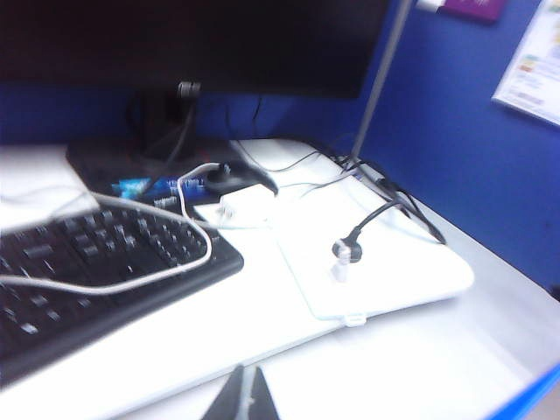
How far away along the pointing direction is the long black keyboard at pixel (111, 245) from the gripper fingertips?
0.262 metres
How far must the arm move sideways so the gripper is aligned with the long black keyboard?
left: 0.167 metres
